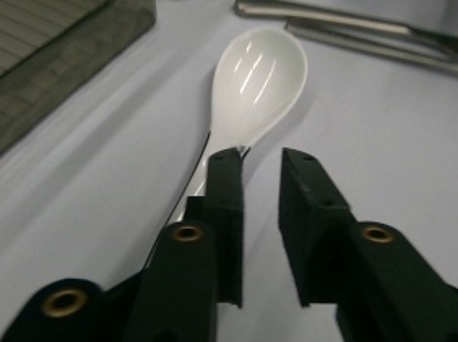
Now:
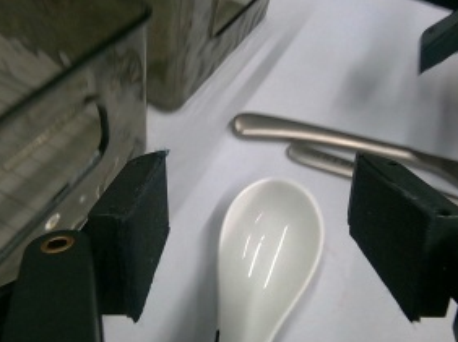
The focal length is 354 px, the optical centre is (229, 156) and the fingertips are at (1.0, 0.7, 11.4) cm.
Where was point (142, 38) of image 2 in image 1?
out of view
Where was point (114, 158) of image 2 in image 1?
[126, 12]
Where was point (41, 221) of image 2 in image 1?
[57, 41]
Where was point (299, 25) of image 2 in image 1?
out of view
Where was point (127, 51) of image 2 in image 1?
out of view
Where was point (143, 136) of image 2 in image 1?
[153, 12]
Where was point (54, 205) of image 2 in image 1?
[67, 33]
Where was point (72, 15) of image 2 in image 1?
out of view
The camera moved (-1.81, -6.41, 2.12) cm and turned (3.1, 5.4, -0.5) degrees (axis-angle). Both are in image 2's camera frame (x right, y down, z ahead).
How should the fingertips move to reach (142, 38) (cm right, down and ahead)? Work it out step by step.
Same point in image 1: out of view, so can't triangulate
Depth ≈ 12.8 cm
Right of the camera = (x - centre x) × depth / focal length = (142 - 229) × 12.8 / 354 = -3.1 cm
Down from the camera = (y - centre y) × depth / focal length = (38 - 156) × 12.8 / 354 = -4.3 cm
Offset = (right, down, depth) - fingertips = (-3.1, -4.3, 12.8) - (1.0, 0.7, 11.4) = (-4.1, -5.0, 1.4) cm
Between the fingers? no
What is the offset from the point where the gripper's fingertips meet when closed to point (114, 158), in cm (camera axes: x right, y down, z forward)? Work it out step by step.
Same point in image 1: (126, 12)
Lens distortion: small
With the camera's turn undone = (126, 12) rotated by (-3.1, -5.4, 0.5) degrees = (92, 29)
Disparity in y = 29 - 158 = -129 px
Pixels from centre = 29 - 156 = -127 px
Depth = (focal length × move down - pixels from centre × move ahead) / disparity = (354 × (-6.41) - (-127) × 2.12) / (-129) = (-2269.14 - (-269.24)) / (-129) = -1999.9 / (-129) = 15.5 cm
Right of the camera = (x - centre x) × depth / focal length = (114 - 229) × 15.5 / 354 = -5.0 cm
Down from the camera = (y - centre y) × depth / focal length = (158 - 156) × 15.5 / 354 = 0.1 cm
Offset = (right, down, depth) - fingertips = (-5.0, 0.1, 15.5) - (1.0, 0.7, 11.4) = (-6.0, -0.6, 4.1) cm
Between the fingers? no
